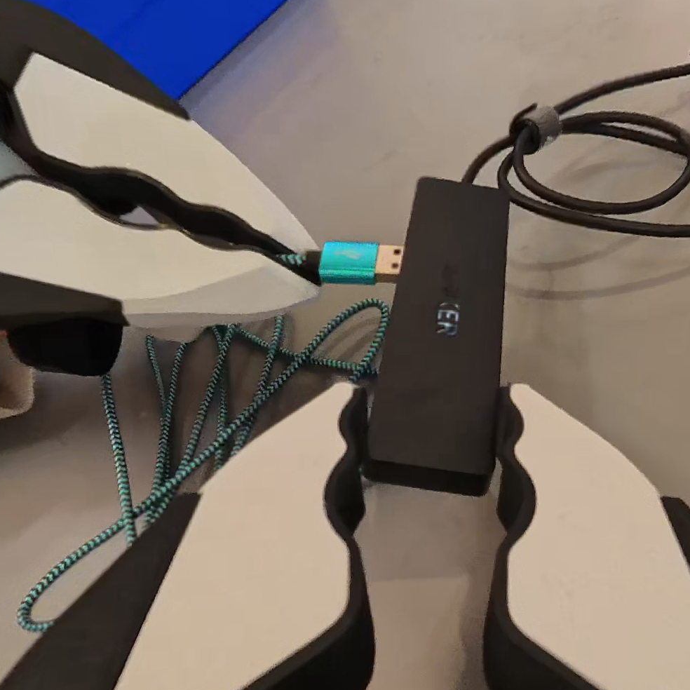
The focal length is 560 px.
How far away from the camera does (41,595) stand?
22.5cm

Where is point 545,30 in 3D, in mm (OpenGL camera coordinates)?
(109, 160, -316)

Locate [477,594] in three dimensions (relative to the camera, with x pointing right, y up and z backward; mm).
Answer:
(39, -74, -151)

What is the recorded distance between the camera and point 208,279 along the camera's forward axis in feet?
0.56

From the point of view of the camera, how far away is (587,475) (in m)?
0.09

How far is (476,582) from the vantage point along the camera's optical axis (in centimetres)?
15.4

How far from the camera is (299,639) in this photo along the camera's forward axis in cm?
6.6

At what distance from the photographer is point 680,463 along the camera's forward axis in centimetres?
14.8

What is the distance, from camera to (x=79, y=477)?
0.849 feet

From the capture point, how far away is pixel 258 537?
3.29 inches

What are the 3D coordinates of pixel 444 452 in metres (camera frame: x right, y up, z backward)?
(0.024, -0.026, -0.126)

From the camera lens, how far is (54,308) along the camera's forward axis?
0.532ft
